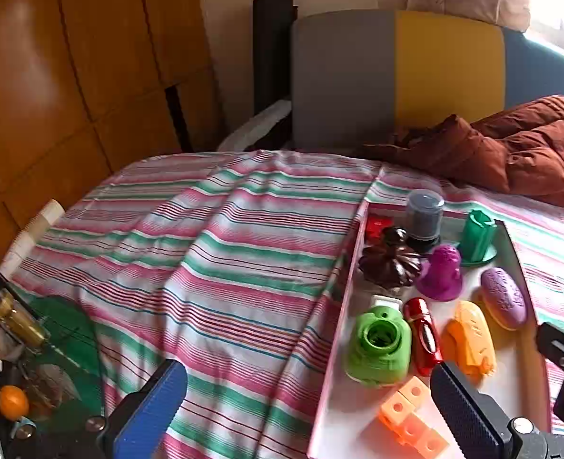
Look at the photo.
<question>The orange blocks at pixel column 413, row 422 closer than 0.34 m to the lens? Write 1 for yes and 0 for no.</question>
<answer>1</answer>
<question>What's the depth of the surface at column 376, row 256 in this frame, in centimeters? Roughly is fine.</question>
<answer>Looks like 27 cm.</answer>
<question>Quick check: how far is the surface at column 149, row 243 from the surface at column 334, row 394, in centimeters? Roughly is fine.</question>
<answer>Around 36 cm.</answer>
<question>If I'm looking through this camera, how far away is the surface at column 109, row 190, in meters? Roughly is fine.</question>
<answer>Roughly 0.67 m from the viewpoint.</answer>
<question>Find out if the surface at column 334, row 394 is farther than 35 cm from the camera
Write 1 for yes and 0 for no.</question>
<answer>0</answer>
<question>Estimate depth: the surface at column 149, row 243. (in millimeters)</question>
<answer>Its depth is about 435 mm.</answer>
